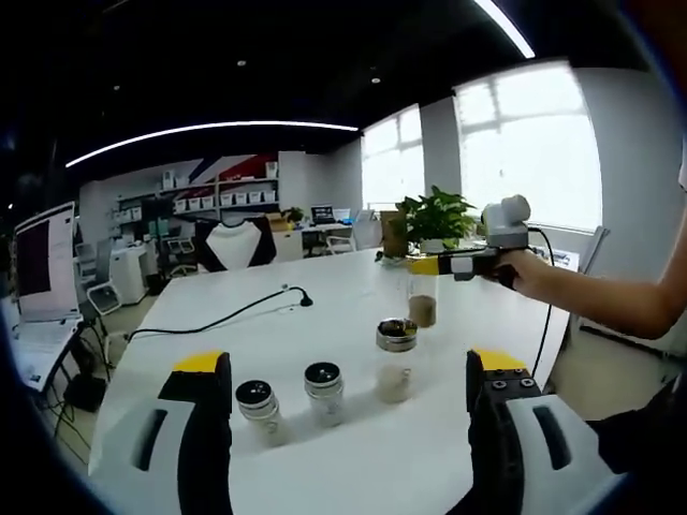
1. Quick check: how far is point <413, 121> from the white table near <322, 323>? Tell me briefly.
Roughly 11.3 feet in a straight line.
2. Need depth of the white table near <322, 323> from the camera. Answer in a sentence.
The white table near <322, 323> sits about 1.7 feet away.
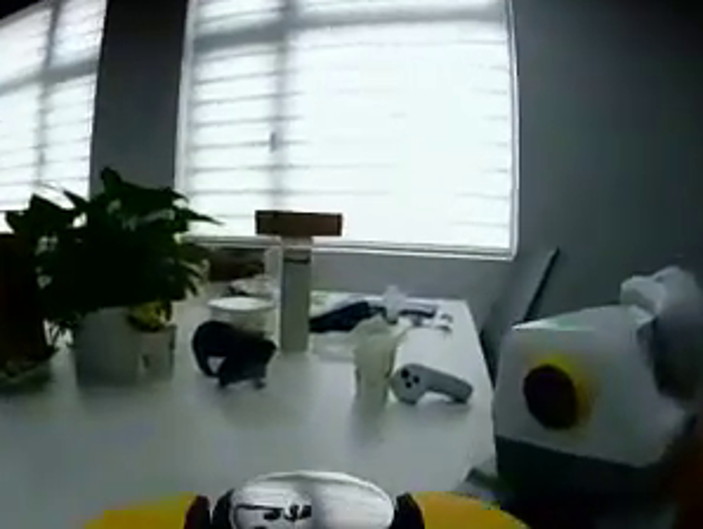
3. Quick check: how far is point <116, 123> from the potted plant near <93, 272>? Tell me briefly.
Roughly 7.2 feet in a straight line.
4. Need depth of the potted plant near <93, 272> from the camera. Answer in a sentence.
The potted plant near <93, 272> sits about 2.5 feet away.
